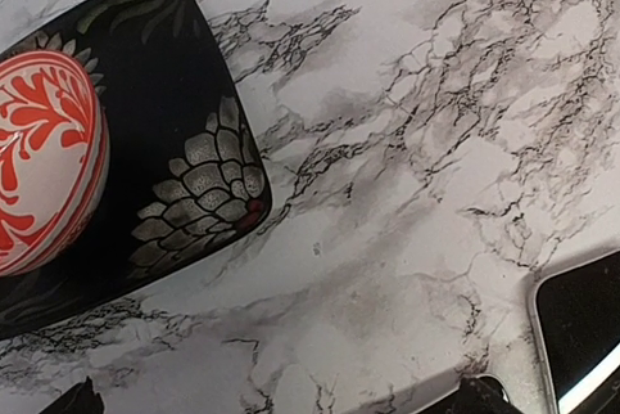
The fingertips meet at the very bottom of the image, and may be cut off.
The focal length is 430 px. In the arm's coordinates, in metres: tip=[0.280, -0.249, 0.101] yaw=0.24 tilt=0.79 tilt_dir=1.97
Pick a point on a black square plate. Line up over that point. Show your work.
Black square plate: pixel (189, 189)
Where the gripper would land: (311, 376)
Gap right in the image ≈ -0.055 m
Gap up in the image ≈ 0.089 m
Image right, in the arm's axes = (cos(yaw), sin(yaw)) = (cos(0.24), sin(0.24)) = (0.971, 0.238)
Image up, in the arm's axes = (-sin(yaw), cos(yaw)) = (-0.238, 0.971)
Move = gap right × image right + gap up × image up = -0.055 × (0.971, 0.238) + 0.089 × (-0.238, 0.971) = (-0.075, 0.073) m
Goal = tip + move = (0.280, -0.249) + (-0.075, 0.073) = (0.205, -0.176) m
Length of the move = √((-0.075)² + 0.073²) = 0.105 m
Already lined up (within 0.02 m)? 0.105 ≥ 0.02, so no
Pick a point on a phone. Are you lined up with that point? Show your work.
Phone: pixel (593, 313)
Where the gripper would land: (311, 376)
Gap right in the image ≈ 0.133 m
Gap up in the image ≈ 0.016 m
Image right, in the arm's axes = (cos(yaw), sin(yaw)) = (cos(0.24), sin(0.24)) = (0.971, 0.238)
Image up, in the arm's axes = (-sin(yaw), cos(yaw)) = (-0.238, 0.971)
Move = gap right × image right + gap up × image up = 0.133 × (0.971, 0.238) + 0.016 × (-0.238, 0.971) = (0.125, 0.047) m
Goal = tip + move = (0.280, -0.249) + (0.125, 0.047) = (0.405, -0.202) m
Length of the move = √(0.125² + 0.047²) = 0.134 m
Lined up (within 0.02 m)? 0.134 ≥ 0.02, so no
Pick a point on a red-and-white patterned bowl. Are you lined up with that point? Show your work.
Red-and-white patterned bowl: pixel (17, 167)
Where the gripper would land: (311, 376)
Gap right in the image ≈ -0.159 m
Gap up in the image ≈ 0.104 m
Image right, in the arm's axes = (cos(yaw), sin(yaw)) = (cos(0.24), sin(0.24)) = (0.971, 0.238)
Image up, in the arm's axes = (-sin(yaw), cos(yaw)) = (-0.238, 0.971)
Move = gap right × image right + gap up × image up = -0.159 × (0.971, 0.238) + 0.104 × (-0.238, 0.971) = (-0.179, 0.063) m
Goal = tip + move = (0.280, -0.249) + (-0.179, 0.063) = (0.101, -0.186) m
Length of the move = √((-0.179)² + 0.063²) = 0.190 m
Lined up (within 0.02 m)? 0.190 ≥ 0.02, so no
